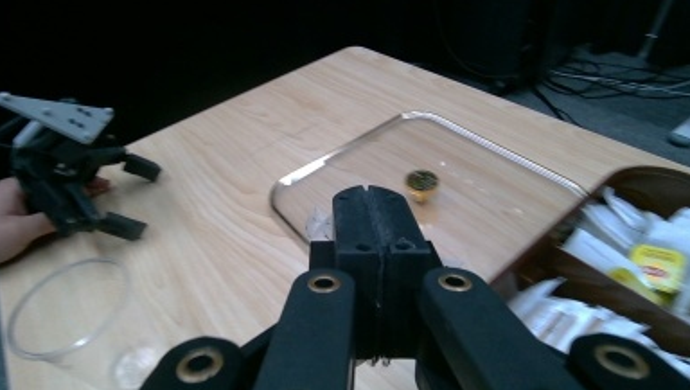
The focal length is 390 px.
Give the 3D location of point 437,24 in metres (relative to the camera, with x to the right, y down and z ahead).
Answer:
(0.388, -0.720, 1.642)

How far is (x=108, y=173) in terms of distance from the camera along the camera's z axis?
1.601 feet

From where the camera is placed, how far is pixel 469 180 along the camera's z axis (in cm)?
41.9

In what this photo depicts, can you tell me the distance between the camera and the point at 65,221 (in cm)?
34.3

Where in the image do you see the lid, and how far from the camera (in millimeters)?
(493, 200), 396 millimeters

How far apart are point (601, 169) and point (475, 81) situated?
4.653ft

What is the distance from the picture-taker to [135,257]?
38.1cm

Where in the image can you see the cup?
(67, 320)

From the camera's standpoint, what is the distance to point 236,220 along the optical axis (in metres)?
0.408

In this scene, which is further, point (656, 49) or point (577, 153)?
point (656, 49)

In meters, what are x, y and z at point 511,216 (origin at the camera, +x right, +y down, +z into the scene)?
(0.158, 0.020, 0.378)

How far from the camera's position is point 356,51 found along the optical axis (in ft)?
2.255

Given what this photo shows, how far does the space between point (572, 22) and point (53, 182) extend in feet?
6.545

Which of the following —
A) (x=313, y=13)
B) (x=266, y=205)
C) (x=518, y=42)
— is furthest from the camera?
(x=518, y=42)

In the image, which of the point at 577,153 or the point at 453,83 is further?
the point at 453,83

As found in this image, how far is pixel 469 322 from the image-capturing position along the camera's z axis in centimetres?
6.2

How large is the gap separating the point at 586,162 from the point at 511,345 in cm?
44.0

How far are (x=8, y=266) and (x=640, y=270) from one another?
1.829 ft

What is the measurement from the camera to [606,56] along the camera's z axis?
1.957 metres
